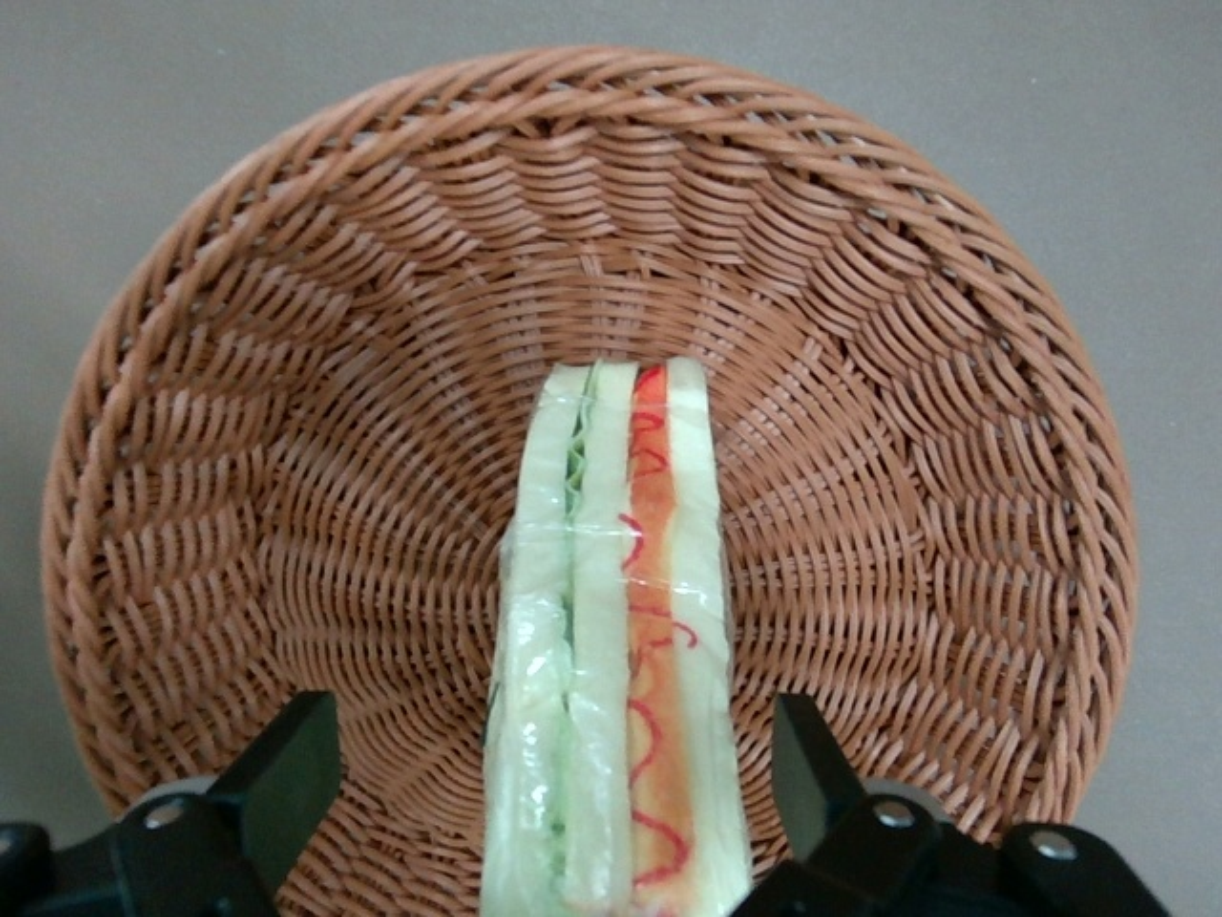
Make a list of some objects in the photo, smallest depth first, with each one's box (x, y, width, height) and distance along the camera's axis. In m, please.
1. wrapped sandwich: [481, 359, 269, 558], 0.145 m
2. brown wicker basket: [44, 48, 1090, 867], 0.238 m

